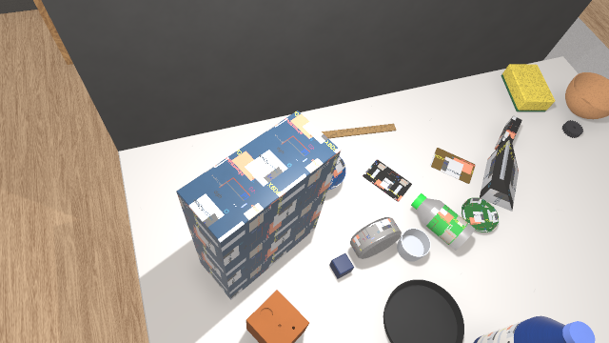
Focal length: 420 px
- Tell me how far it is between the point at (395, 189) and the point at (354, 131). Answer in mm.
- 150mm
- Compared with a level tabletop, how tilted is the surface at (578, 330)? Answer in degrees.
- 0 deg
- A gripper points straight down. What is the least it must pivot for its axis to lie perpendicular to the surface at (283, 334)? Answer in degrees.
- 0 deg
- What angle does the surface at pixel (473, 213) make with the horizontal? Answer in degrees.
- 0 deg
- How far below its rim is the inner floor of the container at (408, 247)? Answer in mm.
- 27mm
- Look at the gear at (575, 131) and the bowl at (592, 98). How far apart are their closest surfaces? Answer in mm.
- 17mm
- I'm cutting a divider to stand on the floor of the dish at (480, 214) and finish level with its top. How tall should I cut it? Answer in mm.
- 8mm
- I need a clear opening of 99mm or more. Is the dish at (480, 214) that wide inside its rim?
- No
